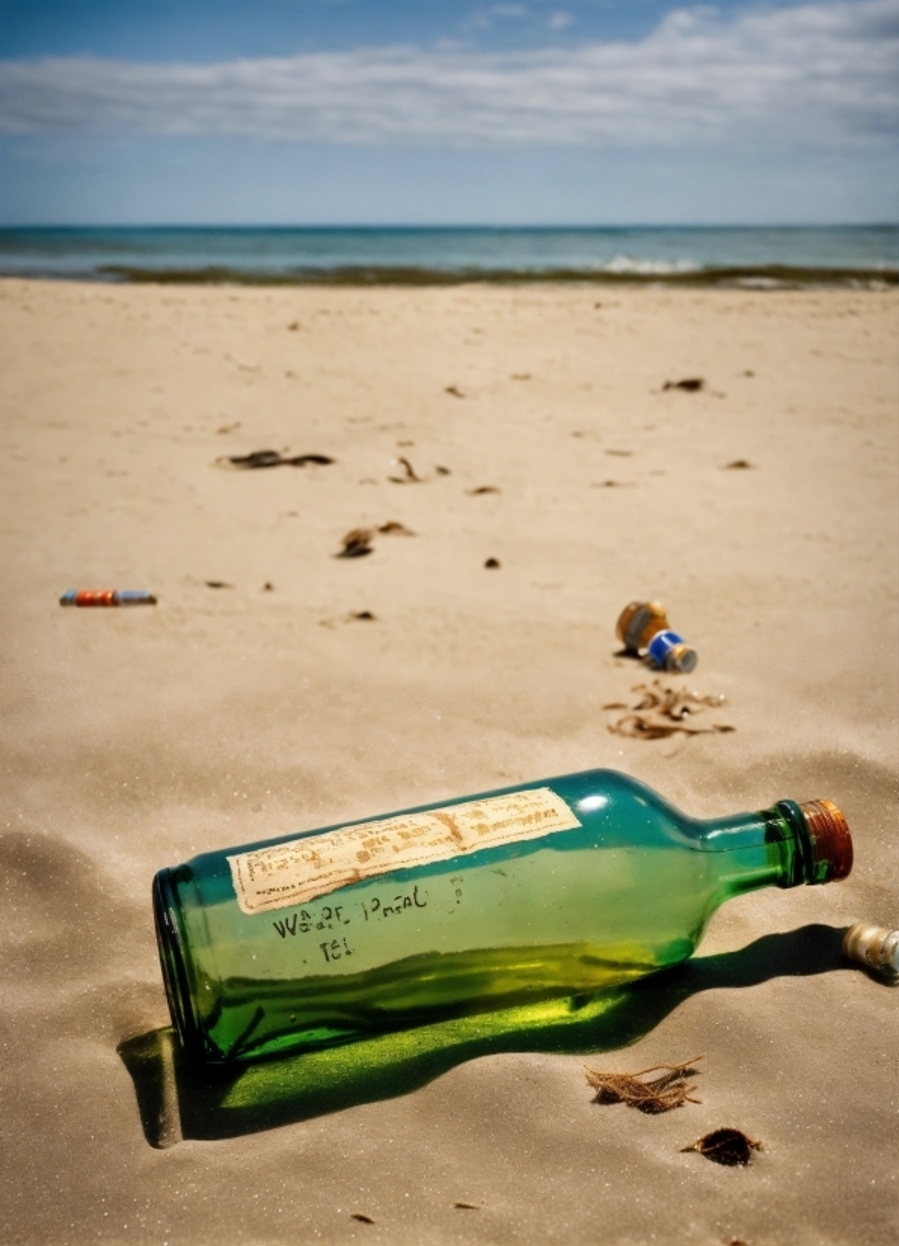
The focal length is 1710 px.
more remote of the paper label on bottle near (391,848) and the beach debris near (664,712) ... the beach debris
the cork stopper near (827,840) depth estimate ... 70.4 centimetres
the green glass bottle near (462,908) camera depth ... 67.9 centimetres
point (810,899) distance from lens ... 77.8 centimetres
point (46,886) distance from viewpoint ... 78.6 centimetres
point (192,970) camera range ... 65.0 centimetres
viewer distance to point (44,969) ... 73.1 centimetres
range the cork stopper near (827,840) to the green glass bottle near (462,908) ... 15.4 centimetres
